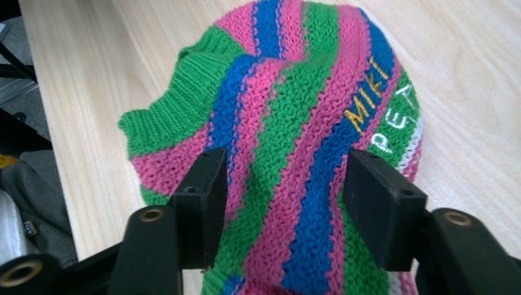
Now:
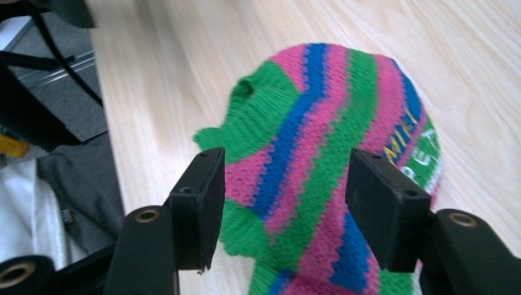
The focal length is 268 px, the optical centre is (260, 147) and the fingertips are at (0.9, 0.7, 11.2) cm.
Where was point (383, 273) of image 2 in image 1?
[350, 269]
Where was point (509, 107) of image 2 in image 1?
[502, 50]
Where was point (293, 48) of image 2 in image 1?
[240, 8]
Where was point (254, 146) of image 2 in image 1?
[191, 127]
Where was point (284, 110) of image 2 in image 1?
[217, 77]
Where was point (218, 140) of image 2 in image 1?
[145, 124]
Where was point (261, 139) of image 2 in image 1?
[197, 117]
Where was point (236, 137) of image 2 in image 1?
[167, 118]
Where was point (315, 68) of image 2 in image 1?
[266, 28]
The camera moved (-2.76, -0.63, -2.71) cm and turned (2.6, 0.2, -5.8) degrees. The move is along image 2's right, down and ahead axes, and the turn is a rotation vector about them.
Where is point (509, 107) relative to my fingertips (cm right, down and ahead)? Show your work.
Match in image 1: (502, 50)
Lens distortion: small
With the camera's turn undone = (502, 50) rotated by (-2.6, -0.2, 5.8) degrees = (505, 88)
Disparity in y = 88 - 107 = -19 px
Pixels from centre = 88 - 147 = -59 px
Depth = (focal length * move down - pixels from centre * move ahead) / disparity = (268 * (-0.63) - (-59) * (-2.71)) / (-19) = (-168.84 - 159.89) / (-19) = -328.73 / (-19) = 17.3 cm
Right of the camera = (x - centre x) * depth / focal length = (509 - 260) * 17.3 / 268 = 16.1 cm
Down from the camera = (y - centre y) * depth / focal length = (107 - 147) * 17.3 / 268 = -2.6 cm
From the fingertips = (right, down, depth) - fingertips = (16.1, -2.6, 17.3) - (0.9, 0.7, 11.2) = (15.2, -3.3, 6.1) cm
If I closed now, would that point be between the fingertips? no
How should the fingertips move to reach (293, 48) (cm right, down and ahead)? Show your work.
Match in image 1: (240, 8)
Lens distortion: small
With the camera's turn undone = (240, 8) rotated by (-2.6, -0.2, 5.8) degrees = (253, 22)
Disparity in x = 253 - 293 = -40 px
Pixels from centre = 253 - 260 = -7 px
Depth = (focal length * move right - pixels from centre * move ahead) / disparity = (268 * (-2.76) - (-7) * (-2.71)) / (-40) = (-739.68 - 18.97) / (-40) = -758.65 / (-40) = 19.0 cm
Right of the camera = (x - centre x) * depth / focal length = (293 - 260) * 19.0 / 268 = 2.3 cm
Down from the camera = (y - centre y) * depth / focal length = (48 - 147) * 19.0 / 268 = -7.0 cm
From the fingertips = (right, down, depth) - fingertips = (2.3, -7.0, 19.0) - (0.9, 0.7, 11.2) = (1.4, -7.7, 7.8) cm
If I closed now, would that point be between the fingertips? no
